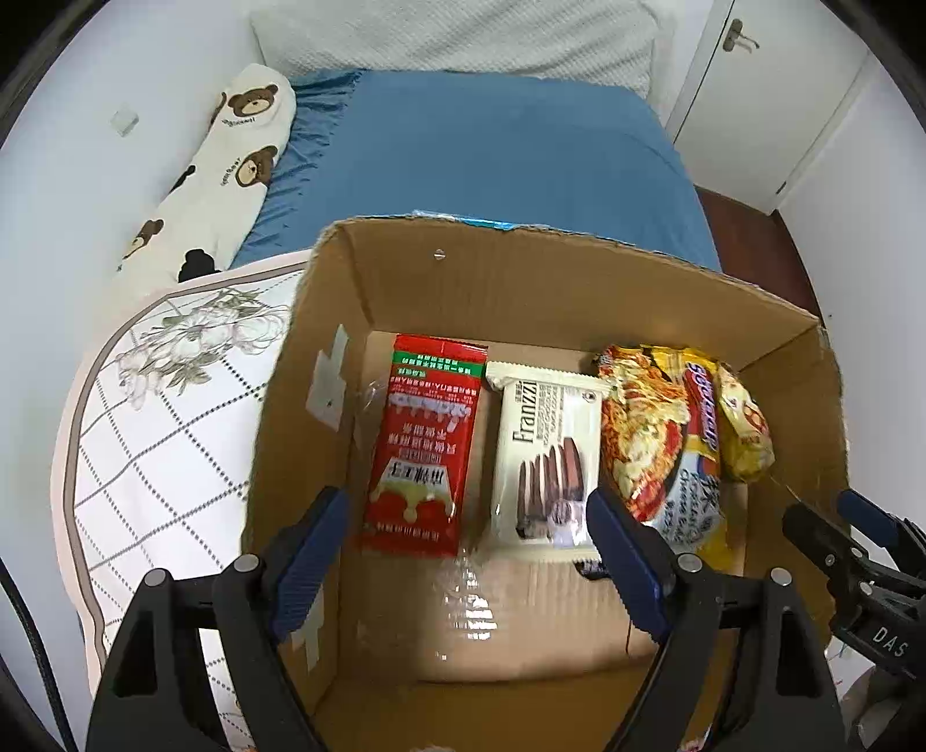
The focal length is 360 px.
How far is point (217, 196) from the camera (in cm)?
61.2
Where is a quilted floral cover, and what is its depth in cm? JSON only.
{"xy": [168, 400], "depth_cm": 18.4}
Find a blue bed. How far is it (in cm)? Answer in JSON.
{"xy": [492, 162], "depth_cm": 68.2}
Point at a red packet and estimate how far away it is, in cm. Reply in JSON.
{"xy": [426, 446], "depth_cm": 19.2}
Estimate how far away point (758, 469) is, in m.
0.16
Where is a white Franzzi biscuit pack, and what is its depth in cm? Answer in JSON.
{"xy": [547, 457], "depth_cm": 17.9}
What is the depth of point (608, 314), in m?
0.18
